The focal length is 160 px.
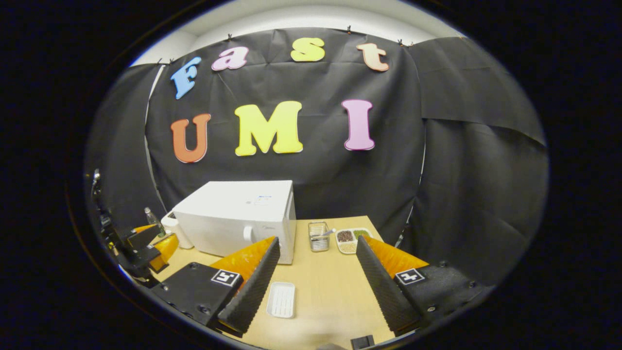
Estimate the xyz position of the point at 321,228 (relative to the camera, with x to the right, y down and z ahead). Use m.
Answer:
(0.038, 0.237, 0.634)

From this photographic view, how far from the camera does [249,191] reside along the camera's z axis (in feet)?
1.841

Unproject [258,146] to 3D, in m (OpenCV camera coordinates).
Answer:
(-0.287, -0.198, 0.777)

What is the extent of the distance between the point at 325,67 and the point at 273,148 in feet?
2.001

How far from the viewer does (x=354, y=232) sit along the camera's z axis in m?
0.644

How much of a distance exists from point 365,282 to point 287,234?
31.7 centimetres

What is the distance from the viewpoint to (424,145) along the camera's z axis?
758 millimetres

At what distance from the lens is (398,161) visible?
813 millimetres

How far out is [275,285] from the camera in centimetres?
36.8

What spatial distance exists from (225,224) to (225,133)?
0.586 meters

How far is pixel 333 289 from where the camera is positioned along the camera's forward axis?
0.368m

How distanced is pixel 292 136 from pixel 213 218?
587mm

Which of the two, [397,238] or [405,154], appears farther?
[397,238]

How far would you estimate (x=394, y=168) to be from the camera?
82.8 cm

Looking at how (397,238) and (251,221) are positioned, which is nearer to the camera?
(251,221)

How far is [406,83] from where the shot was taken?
0.643 meters

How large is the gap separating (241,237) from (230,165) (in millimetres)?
529

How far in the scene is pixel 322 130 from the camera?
2.520 ft

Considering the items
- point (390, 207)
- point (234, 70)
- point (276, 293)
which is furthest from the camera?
point (390, 207)

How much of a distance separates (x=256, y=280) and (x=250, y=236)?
34.2cm

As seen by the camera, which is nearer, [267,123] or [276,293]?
[276,293]

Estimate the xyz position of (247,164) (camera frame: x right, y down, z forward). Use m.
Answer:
(-0.356, -0.092, 0.789)

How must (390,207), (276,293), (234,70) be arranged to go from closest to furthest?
(276,293) < (234,70) < (390,207)
